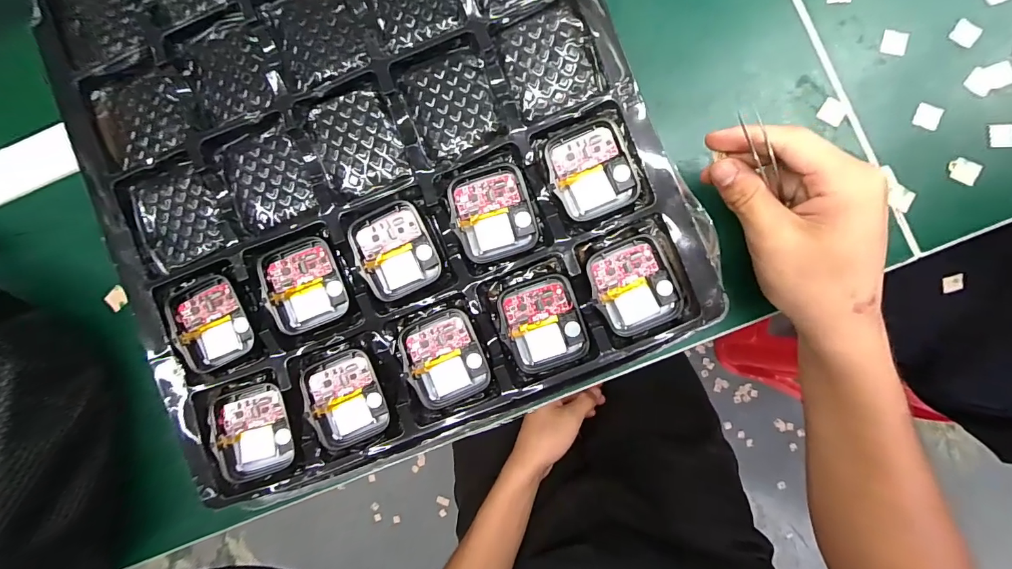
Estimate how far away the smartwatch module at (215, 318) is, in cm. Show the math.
Opposite edges: (190, 287), (226, 363)
Actual span ≈ 4.2 cm
Span in the image = √((226 - 190)² + (363 - 287)²) = 84 px
Focal length ≈ 420 px
Depth = focal length × actual span / span in the image = 420 × 4.2 / 84 = 21.0 cm
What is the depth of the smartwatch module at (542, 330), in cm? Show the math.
Opposite edges: (530, 283), (560, 365)
Actual span ≈ 4.2 cm
Span in the image = √((560 - 530)² + (365 - 283)²) = 87 px
Depth = focal length × actual span / span in the image = 420 × 4.2 / 87 = 20.3 cm
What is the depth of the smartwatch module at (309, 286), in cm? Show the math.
Opposite edges: (286, 247), (318, 327)
Actual span ≈ 4.2 cm
Span in the image = √((318 - 286)² + (327 - 247)²) = 86 px
Depth = focal length × actual span / span in the image = 420 × 4.2 / 86 = 20.5 cm
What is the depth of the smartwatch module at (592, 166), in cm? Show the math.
Opposite edges: (576, 134), (607, 213)
Actual span ≈ 4.0 cm
Span in the image = √((607 - 576)² + (213 - 134)²) = 85 px
Depth = focal length × actual span / span in the image = 420 × 4.0 / 85 = 19.8 cm
